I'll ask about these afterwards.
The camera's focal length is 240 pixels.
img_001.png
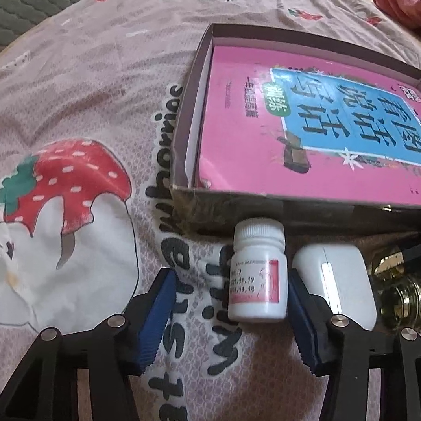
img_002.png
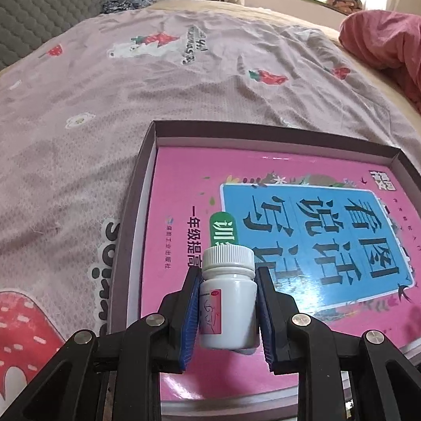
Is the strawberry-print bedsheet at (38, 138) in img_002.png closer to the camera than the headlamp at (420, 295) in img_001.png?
no

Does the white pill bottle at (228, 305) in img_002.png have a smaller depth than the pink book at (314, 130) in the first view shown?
yes

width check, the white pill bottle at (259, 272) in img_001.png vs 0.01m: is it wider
yes

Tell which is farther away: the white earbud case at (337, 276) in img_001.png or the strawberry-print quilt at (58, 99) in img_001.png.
strawberry-print quilt

